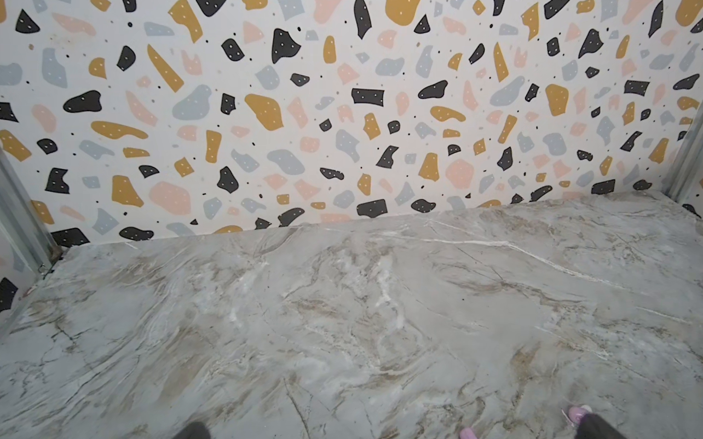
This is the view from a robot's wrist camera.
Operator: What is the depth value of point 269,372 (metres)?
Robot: Approx. 0.426 m.
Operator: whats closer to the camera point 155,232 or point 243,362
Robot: Point 243,362.
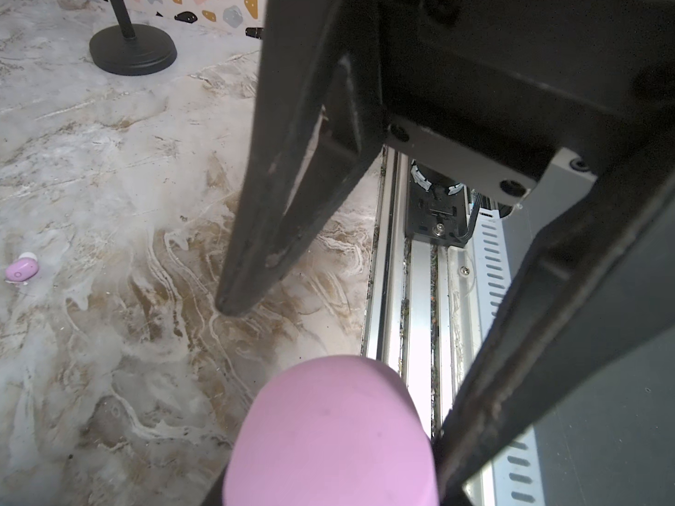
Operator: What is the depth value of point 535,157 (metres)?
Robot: Approx. 0.092 m.
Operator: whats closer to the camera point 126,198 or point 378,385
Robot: Point 378,385.
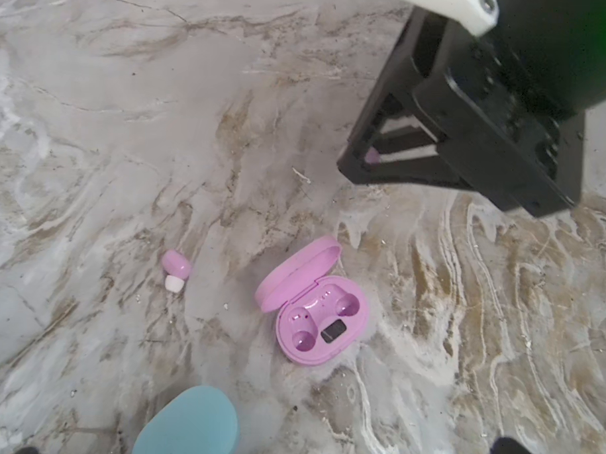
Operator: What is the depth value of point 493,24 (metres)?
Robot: Approx. 0.142 m.
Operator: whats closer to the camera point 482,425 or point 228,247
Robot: Point 482,425.
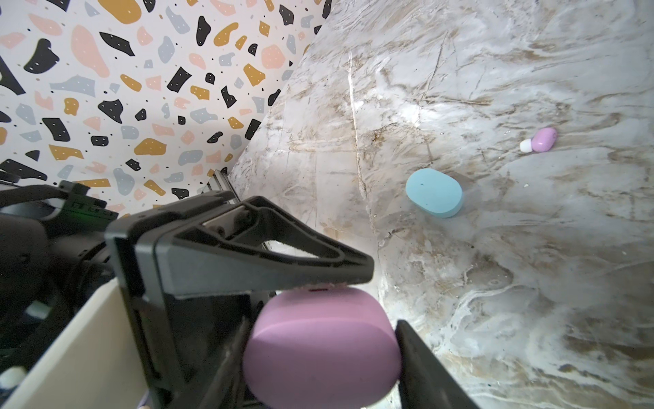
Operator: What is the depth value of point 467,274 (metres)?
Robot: Approx. 0.225 m.
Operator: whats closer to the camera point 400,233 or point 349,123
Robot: Point 400,233.
